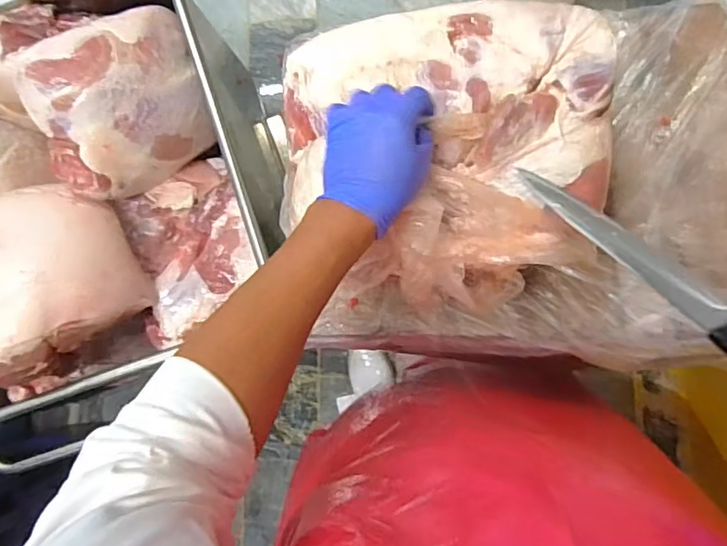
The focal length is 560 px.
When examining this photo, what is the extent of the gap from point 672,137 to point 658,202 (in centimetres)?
7.9

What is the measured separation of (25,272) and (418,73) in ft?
2.038

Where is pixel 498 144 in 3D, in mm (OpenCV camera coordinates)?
(122, -120, 509)

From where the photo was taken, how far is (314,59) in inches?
21.59

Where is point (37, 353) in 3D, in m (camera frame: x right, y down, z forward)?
(-0.469, 0.113, 0.790)

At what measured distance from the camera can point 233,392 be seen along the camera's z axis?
369 mm

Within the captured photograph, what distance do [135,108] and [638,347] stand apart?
0.736 meters

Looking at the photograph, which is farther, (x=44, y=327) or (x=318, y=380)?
(x=318, y=380)

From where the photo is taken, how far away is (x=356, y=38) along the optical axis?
21.44 inches

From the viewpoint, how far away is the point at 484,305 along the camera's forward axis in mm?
596

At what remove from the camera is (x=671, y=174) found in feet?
2.181

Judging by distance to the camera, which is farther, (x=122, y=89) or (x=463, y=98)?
(x=122, y=89)

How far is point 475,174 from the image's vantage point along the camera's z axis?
524 millimetres

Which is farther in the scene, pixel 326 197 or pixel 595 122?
pixel 595 122

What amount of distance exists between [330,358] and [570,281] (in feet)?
2.970

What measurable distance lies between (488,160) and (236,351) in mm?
288

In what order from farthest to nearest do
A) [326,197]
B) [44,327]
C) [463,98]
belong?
1. [44,327]
2. [463,98]
3. [326,197]

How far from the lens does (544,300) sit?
26.48 inches

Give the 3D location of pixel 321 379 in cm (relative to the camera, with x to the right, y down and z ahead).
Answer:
(-11.5, 27.0, 149.4)

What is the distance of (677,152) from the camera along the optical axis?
2.167ft

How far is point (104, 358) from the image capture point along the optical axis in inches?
39.40

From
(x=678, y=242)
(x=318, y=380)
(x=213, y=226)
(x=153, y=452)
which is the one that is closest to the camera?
(x=153, y=452)

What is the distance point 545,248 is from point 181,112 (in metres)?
0.598
